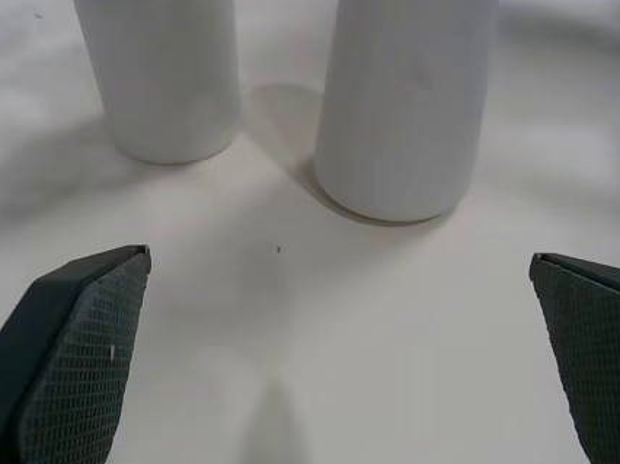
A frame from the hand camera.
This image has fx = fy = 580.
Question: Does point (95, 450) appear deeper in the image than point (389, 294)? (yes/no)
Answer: no

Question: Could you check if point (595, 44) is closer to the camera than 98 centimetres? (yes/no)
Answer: yes

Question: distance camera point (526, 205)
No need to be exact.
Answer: 28 centimetres

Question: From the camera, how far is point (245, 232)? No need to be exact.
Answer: 26 centimetres

